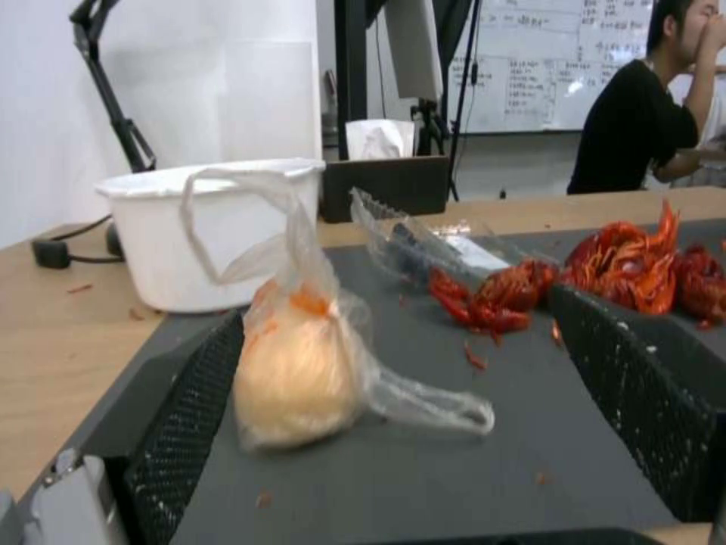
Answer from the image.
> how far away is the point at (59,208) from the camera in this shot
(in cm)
That's 66.7 centimetres.
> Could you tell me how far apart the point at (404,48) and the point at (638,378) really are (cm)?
It's about 143.1 centimetres.
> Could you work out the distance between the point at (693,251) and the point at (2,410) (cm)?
58.5 centimetres
